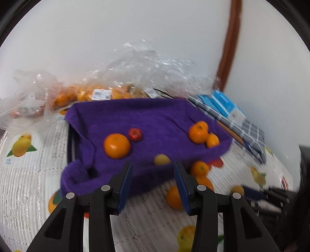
The purple-lined tray near <155, 113> appears at a camera distance of 32.6 centimetres.
From the lens, the spot at <210, 102> is about 45.5 centimetres away.
From the spot at <188, 70> to the purple-lined tray near <155, 113> it is 34.9 centimetres.
The straight-line distance between the spot at <223, 189> and the spot at <156, 203> is 12.7 centimetres.
